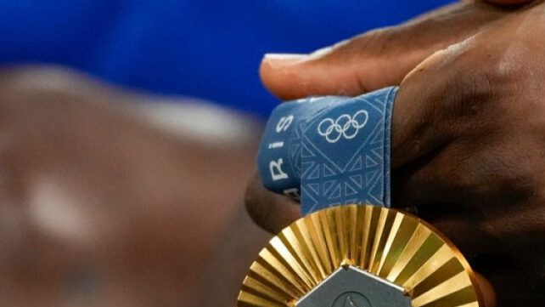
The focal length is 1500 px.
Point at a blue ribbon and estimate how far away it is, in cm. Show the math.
Pixel: (329, 150)
Opposite edges: (258, 166), (389, 136)
Span in pixels = √((389 − 258)² + (166 − 136)²) = 134 px
Actual span ≈ 4.7 cm
Distance from the camera = focal length × actual span ÷ span in pixels = 1500 × 4.7 ÷ 134 = 52.6 cm
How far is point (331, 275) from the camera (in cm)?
50.0
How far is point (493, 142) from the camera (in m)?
0.51
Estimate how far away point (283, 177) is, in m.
0.55
